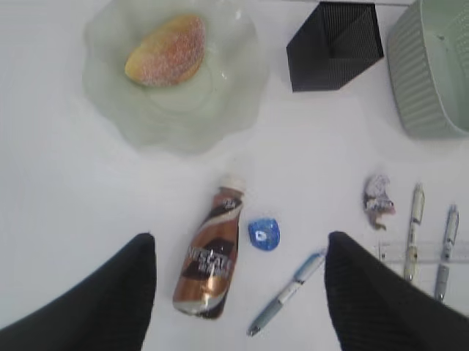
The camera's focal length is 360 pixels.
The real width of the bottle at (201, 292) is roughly 2 inches.
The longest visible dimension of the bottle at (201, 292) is 6 inches.
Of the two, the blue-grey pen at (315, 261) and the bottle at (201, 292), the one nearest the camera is the bottle.
